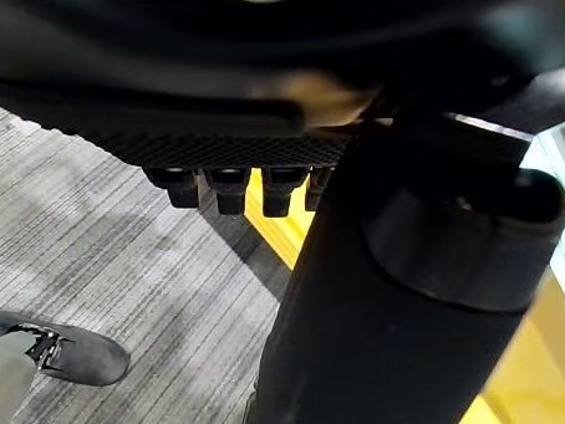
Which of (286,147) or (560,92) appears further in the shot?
(286,147)

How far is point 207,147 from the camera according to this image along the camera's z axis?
0.249 ft

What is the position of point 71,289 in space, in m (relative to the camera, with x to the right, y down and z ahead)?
(-0.288, 0.105, 0.491)

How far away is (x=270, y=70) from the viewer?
0.165 feet

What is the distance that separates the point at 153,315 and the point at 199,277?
90mm

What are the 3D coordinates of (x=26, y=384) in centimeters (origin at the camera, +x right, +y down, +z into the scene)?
(-23.5, 15.9, 32.2)

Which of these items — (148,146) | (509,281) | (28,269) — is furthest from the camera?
(28,269)

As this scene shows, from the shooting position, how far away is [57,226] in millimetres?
499

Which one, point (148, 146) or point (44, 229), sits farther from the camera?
point (44, 229)

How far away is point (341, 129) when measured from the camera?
6.6 cm

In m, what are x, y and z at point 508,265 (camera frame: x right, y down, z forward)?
(0.028, 0.007, 0.049)

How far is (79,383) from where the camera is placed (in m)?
0.46

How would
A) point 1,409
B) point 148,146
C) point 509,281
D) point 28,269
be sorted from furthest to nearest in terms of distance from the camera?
1. point 28,269
2. point 1,409
3. point 148,146
4. point 509,281

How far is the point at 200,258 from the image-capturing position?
1.941ft

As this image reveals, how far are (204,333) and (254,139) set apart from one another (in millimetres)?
551

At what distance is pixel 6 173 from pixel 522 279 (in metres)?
0.59

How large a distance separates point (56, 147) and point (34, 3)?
0.56m

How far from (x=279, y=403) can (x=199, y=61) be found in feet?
0.18

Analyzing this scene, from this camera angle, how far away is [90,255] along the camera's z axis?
51.0 cm

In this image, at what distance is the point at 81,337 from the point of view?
459 mm

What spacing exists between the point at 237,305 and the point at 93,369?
23.1cm

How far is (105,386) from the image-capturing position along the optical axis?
48.0 cm
